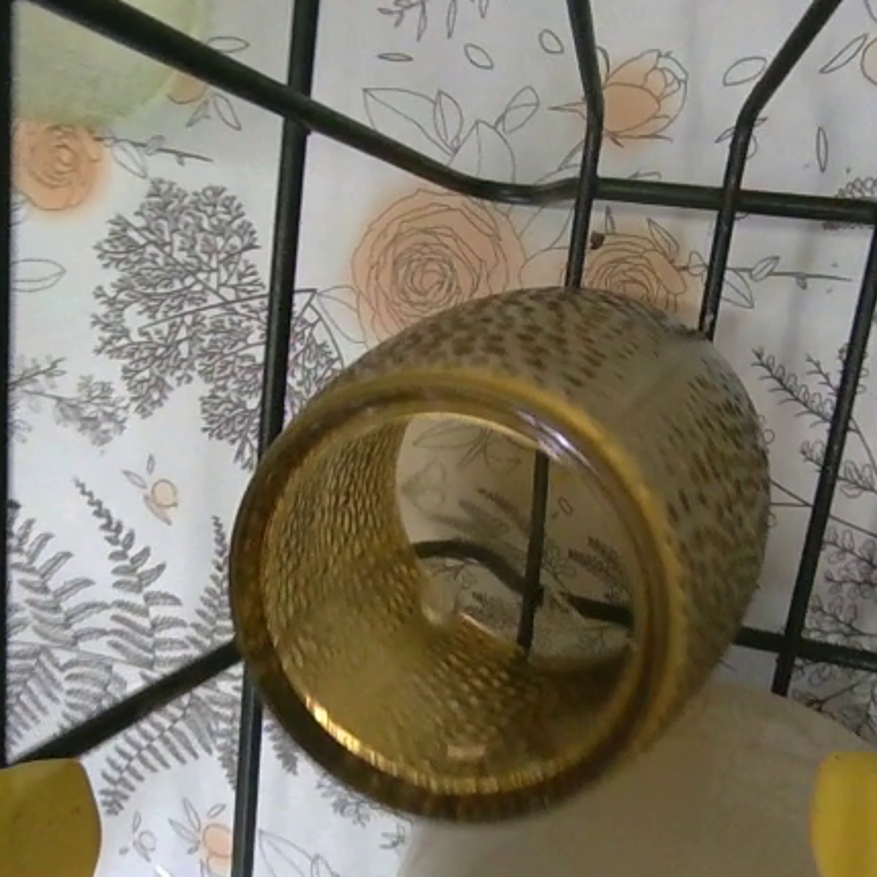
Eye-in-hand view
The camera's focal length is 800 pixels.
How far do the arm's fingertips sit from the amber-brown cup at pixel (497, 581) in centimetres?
about 9.7 centimeters
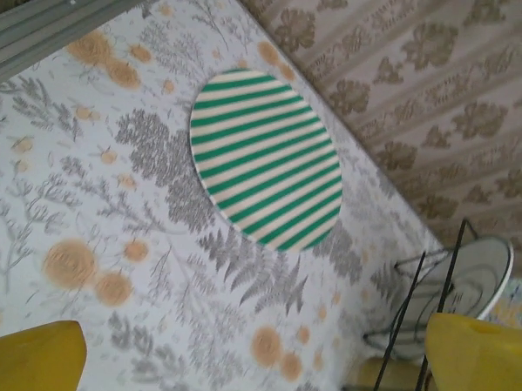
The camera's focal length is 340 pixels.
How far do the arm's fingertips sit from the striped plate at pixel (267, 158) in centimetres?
about 36.6 centimeters
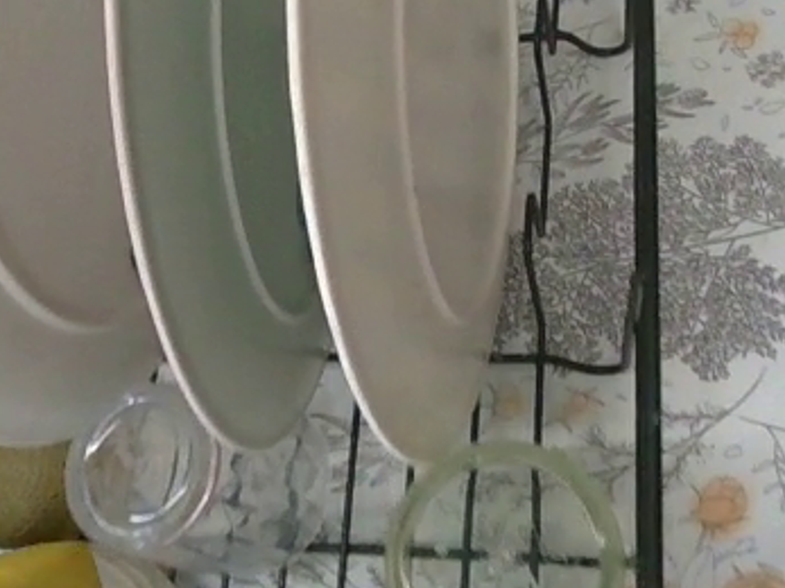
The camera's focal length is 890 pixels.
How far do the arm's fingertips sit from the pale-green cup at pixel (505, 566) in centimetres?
about 27.2 centimeters
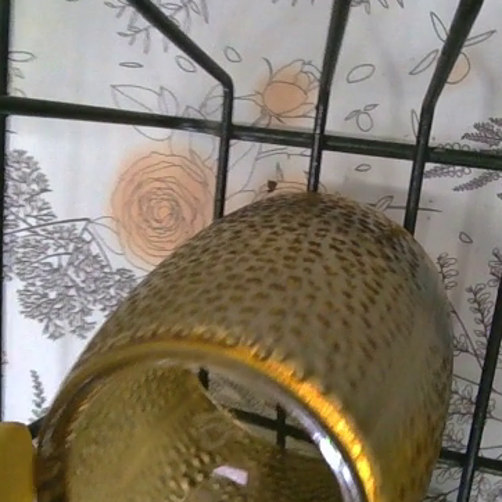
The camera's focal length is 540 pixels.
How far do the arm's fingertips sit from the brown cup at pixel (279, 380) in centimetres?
about 2.2 centimeters
